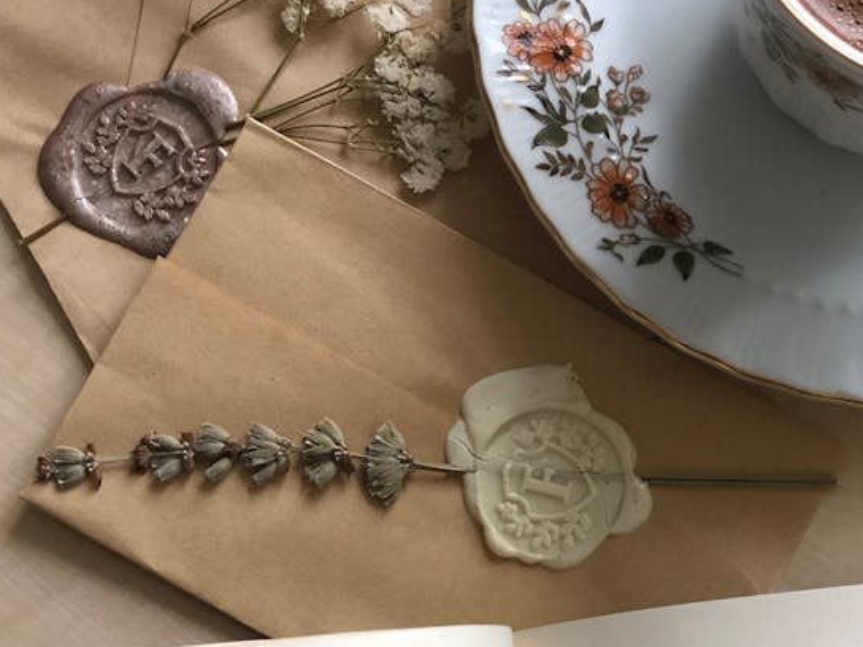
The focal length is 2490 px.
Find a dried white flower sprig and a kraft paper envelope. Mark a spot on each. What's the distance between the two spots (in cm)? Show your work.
Dried white flower sprig: pixel (395, 61), depth ≈ 47.2 cm
Kraft paper envelope: pixel (398, 356), depth ≈ 46.3 cm
Gap in the image plane ≈ 5.5 cm
Depth gap = 47.2 − 46.3 = 0.9 cm
Straight-line distance = √(gap in the image plane² + depth gap²) = √(5.5² + 0.9²) = 5.6 cm
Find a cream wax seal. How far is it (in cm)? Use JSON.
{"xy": [544, 467], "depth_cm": 45.8}
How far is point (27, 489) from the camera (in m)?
0.453
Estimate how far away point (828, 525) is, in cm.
46.1
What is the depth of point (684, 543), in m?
0.457
